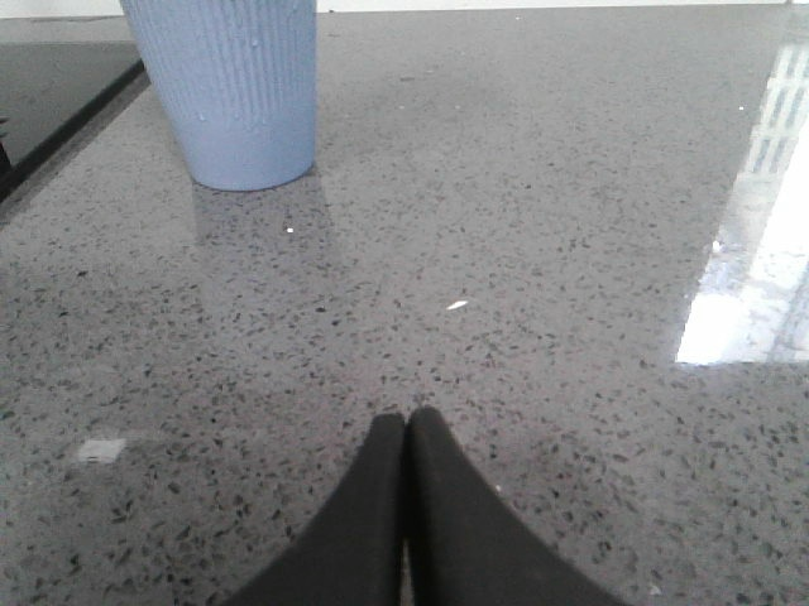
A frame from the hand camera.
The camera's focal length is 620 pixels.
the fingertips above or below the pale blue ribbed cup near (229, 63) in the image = below
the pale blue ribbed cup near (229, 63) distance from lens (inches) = 8.9
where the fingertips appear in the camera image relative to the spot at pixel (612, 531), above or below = above
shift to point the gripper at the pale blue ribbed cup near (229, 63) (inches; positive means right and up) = (-2.5, +2.7)
